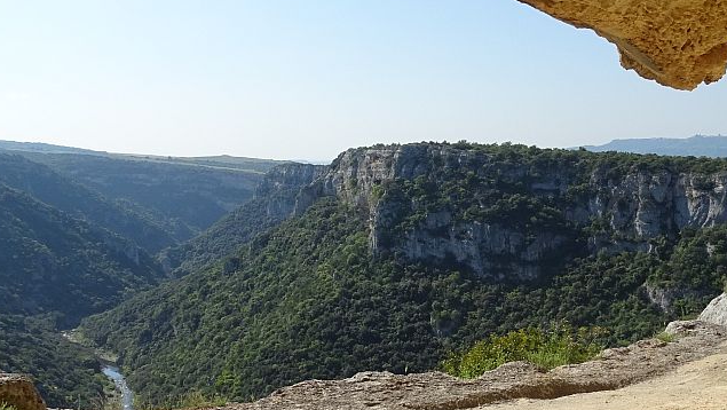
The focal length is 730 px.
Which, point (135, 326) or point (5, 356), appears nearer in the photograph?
point (5, 356)

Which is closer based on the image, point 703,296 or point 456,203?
point 703,296

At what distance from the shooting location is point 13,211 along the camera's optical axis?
2783 inches

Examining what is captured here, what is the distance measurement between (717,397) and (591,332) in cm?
997

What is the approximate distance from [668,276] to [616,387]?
24201mm

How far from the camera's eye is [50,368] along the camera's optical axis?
38089 mm

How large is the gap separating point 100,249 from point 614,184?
56521 mm

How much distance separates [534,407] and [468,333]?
25483mm

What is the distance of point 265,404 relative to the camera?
26.2 ft

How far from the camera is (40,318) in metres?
60.4

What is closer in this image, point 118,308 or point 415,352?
point 415,352

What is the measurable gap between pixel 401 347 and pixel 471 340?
10.2 ft

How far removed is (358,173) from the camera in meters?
52.6

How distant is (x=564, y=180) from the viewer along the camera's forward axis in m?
40.4

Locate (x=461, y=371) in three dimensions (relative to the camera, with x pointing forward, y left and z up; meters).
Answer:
(10.85, -1.50, -2.51)

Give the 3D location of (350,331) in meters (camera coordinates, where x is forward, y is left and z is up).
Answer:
(34.51, 0.53, -5.99)

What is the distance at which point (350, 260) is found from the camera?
42232 mm

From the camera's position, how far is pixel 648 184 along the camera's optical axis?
119 feet

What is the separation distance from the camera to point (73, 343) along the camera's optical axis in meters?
55.2

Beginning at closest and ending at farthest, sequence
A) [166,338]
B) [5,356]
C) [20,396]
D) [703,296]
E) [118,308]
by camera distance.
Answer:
[20,396] < [703,296] < [5,356] < [166,338] < [118,308]

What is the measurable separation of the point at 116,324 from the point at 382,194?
91.1 ft

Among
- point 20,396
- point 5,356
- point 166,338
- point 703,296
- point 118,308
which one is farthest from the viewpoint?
point 118,308

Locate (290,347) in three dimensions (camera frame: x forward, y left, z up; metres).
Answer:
(33.70, 3.29, -6.56)
